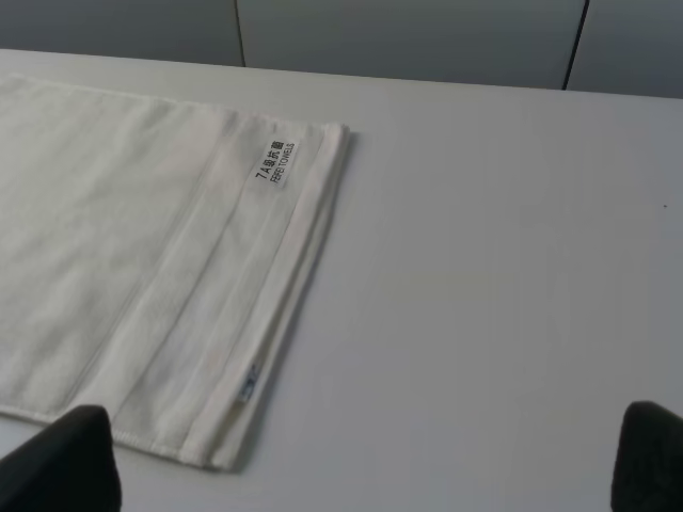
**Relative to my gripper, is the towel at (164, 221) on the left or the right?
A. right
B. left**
B. left

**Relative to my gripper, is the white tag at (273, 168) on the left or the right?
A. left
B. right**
A. left

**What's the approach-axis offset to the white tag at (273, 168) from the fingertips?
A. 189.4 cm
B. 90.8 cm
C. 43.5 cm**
C. 43.5 cm

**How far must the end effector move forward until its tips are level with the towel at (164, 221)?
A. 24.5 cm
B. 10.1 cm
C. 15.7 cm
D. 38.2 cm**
D. 38.2 cm

